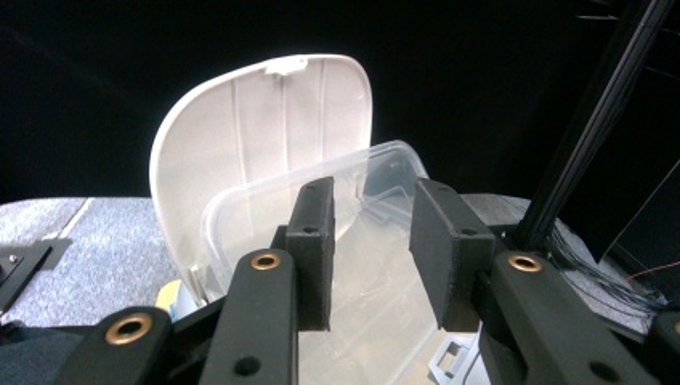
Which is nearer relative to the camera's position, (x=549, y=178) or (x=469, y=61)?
(x=469, y=61)

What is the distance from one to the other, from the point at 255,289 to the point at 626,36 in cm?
143.0

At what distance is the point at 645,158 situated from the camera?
3.762 ft

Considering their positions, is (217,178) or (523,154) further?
(523,154)

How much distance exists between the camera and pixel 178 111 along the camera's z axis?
151 millimetres

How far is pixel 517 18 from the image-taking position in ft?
3.548

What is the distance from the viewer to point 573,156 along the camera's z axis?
1268 mm

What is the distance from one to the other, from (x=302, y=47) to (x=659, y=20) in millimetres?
1053

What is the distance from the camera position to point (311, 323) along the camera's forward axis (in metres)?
0.082

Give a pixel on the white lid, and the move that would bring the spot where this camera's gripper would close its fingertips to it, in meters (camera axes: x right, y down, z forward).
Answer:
(242, 121), offset (-0.059, -0.046, 0.070)

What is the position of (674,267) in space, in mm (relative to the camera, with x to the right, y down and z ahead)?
(1206, 266, 1244)

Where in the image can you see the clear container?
[377,273]

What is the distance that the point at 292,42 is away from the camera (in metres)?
1.030

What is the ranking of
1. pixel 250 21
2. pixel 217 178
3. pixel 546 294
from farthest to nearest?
pixel 250 21
pixel 217 178
pixel 546 294

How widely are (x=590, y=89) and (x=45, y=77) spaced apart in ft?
5.583

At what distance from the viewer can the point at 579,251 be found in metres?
1.478

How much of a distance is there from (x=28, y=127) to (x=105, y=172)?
234 mm

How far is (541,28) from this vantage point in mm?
1110

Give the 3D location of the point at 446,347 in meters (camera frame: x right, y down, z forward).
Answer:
(0.061, 0.088, 0.197)
